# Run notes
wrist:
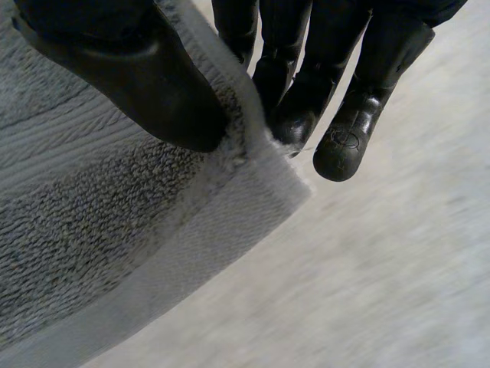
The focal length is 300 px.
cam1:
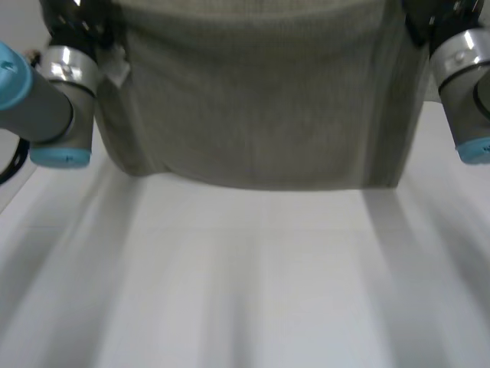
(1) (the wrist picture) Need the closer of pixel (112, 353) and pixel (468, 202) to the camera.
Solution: pixel (112, 353)
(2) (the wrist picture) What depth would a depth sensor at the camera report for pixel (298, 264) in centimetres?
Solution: 51.9 cm
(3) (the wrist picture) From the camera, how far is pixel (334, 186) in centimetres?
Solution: 54.3 cm
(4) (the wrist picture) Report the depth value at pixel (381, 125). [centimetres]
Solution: 56.1 cm
